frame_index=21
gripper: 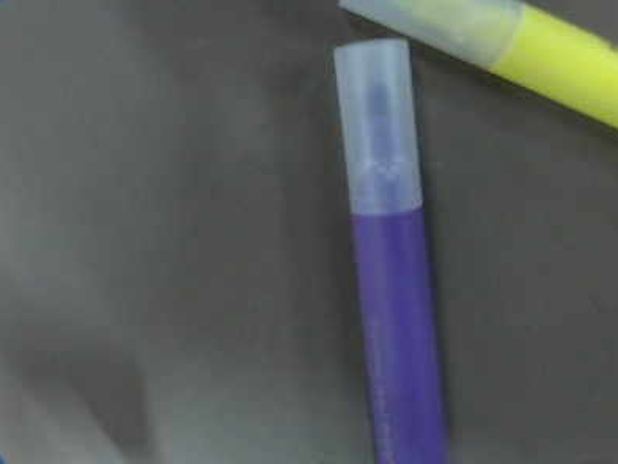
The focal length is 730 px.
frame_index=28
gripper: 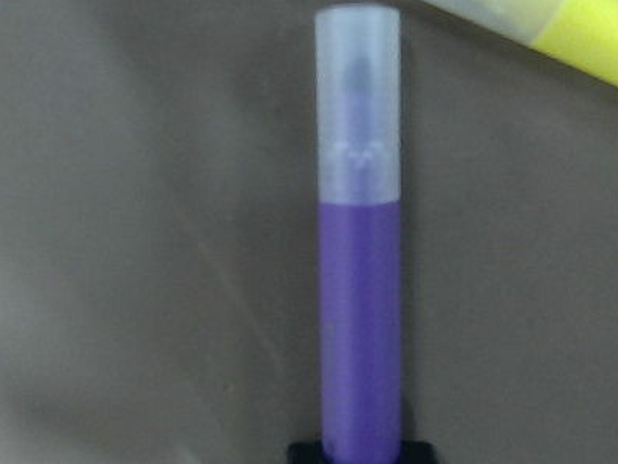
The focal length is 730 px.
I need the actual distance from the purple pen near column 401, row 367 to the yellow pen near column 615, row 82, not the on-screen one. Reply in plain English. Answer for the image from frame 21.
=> Taking depth into account, the purple pen near column 401, row 367 and the yellow pen near column 615, row 82 are 7.5 cm apart.
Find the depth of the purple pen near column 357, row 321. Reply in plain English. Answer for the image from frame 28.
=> The purple pen near column 357, row 321 has a depth from the camera of 13.7 cm.
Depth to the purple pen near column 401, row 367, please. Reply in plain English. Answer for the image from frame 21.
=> The camera depth at the purple pen near column 401, row 367 is 16.2 cm.
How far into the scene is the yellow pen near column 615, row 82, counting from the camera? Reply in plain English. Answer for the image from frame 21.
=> The camera depth at the yellow pen near column 615, row 82 is 15.1 cm.
